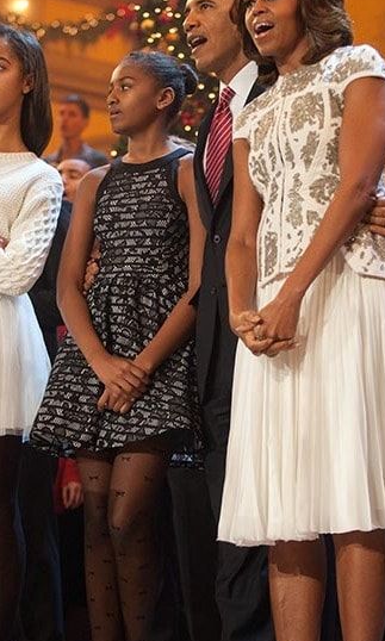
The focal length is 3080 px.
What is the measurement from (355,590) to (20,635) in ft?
11.2

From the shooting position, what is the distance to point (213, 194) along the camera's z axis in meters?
7.16

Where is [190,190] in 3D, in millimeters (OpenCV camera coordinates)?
(-6, -311, 7338)

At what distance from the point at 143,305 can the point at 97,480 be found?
0.49 meters

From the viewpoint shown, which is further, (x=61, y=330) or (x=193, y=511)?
(x=61, y=330)

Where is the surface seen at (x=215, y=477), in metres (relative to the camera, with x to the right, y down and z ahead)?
(0.05, 0.35, 6.95)

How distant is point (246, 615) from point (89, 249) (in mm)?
1198

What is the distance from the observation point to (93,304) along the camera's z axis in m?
7.29

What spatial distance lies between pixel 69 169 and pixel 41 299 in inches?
157

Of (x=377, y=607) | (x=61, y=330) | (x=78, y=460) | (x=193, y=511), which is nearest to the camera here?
(x=377, y=607)

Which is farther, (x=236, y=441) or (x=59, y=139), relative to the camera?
(x=59, y=139)

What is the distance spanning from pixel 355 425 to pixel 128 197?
5.55 ft

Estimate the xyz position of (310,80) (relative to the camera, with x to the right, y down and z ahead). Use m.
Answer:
(0.24, -0.49, 6.29)

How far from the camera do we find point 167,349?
7.03 meters

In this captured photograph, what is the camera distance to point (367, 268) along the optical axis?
6034 millimetres

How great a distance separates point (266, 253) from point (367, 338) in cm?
48

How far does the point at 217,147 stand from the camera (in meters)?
7.37

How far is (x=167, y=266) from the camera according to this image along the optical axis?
7.28 metres

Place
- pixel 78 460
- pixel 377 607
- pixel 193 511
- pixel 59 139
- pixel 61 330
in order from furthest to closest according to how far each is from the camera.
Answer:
1. pixel 59 139
2. pixel 61 330
3. pixel 193 511
4. pixel 78 460
5. pixel 377 607

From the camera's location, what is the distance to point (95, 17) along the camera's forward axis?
18552 millimetres

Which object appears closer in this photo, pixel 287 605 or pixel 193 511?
pixel 287 605

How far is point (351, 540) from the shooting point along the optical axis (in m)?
5.93

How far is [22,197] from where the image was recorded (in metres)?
7.53
